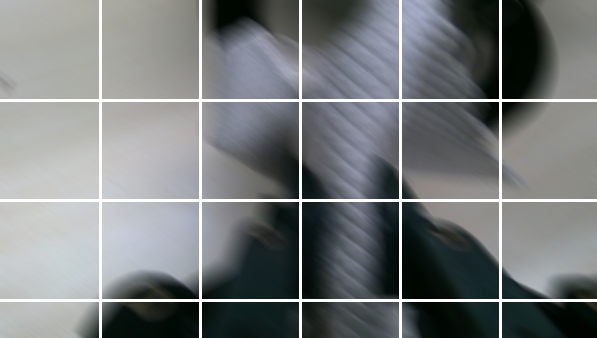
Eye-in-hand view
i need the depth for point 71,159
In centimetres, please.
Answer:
Roughly 20.0 cm.
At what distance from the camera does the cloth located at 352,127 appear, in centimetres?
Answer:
8.6 cm or so.
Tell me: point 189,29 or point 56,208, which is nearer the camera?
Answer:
It looks like point 56,208 is nearer.
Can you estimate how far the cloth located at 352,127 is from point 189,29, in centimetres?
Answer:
About 21.8 cm.
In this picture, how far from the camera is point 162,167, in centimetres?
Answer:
The depth is 20.1 cm.
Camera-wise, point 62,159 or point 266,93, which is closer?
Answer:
Point 266,93, I think.
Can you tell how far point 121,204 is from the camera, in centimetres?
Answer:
It's about 18.9 cm away.
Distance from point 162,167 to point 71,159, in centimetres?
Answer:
Roughly 5.3 cm.
